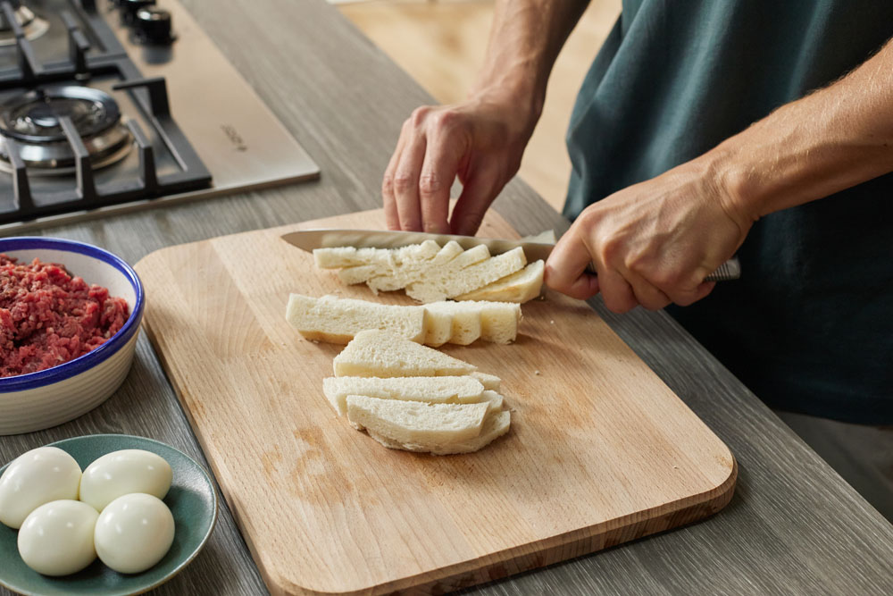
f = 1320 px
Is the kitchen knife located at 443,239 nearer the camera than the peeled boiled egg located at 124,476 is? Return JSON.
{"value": false}
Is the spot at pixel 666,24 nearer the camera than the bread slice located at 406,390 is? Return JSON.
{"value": false}
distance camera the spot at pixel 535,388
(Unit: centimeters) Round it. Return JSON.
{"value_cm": 87}
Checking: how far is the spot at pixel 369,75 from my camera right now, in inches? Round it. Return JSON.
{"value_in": 49}
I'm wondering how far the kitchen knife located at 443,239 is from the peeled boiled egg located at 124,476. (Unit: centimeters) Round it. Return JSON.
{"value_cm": 32}
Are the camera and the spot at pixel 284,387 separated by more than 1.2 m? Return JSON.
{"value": false}
